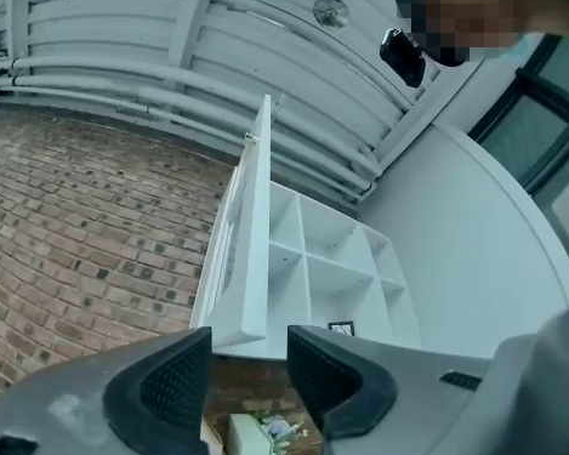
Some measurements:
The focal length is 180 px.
Give me the depth of the surface at [96, 240]. Round it. Use a full sentence.
The camera depth at the surface at [96, 240] is 0.48 m.
Determine the distance from the surface at [96, 240] to the surface at [141, 274]. Round it. Use a full sentence.
A straight line from the surface at [96, 240] to the surface at [141, 274] would be 0.24 m long.
What's the 3D distance the surface at [109, 282] to the surface at [322, 289]? Round it. Use a full sentence.
A string stretched from the surface at [109, 282] to the surface at [322, 289] would measure 0.89 m.
Estimate how far the surface at [153, 269] lies from the surface at [78, 254] in the physical scene. Round it. Use a full sentence.
The surface at [78, 254] and the surface at [153, 269] are 0.31 m apart.
What depth would a depth sensor at the camera report for the surface at [78, 254]? Round it. Use a full sentence.
The distance between the camera and the surface at [78, 254] comes out to 0.41 m.
Depth to the surface at [153, 269], please. Round it. Use a full sentence.
Measured from the camera, the surface at [153, 269] is 0.57 m away.
